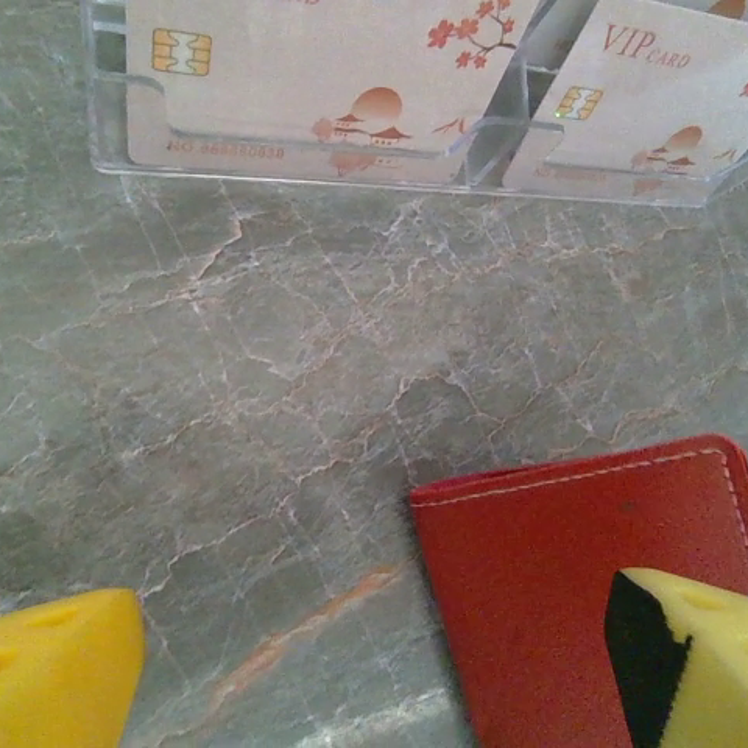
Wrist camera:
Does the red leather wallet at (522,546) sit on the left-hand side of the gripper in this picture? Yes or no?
No.
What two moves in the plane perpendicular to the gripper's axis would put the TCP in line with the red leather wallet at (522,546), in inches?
right: 1.4, then down: 1.1
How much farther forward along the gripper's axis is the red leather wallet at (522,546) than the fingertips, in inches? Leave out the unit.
1.7
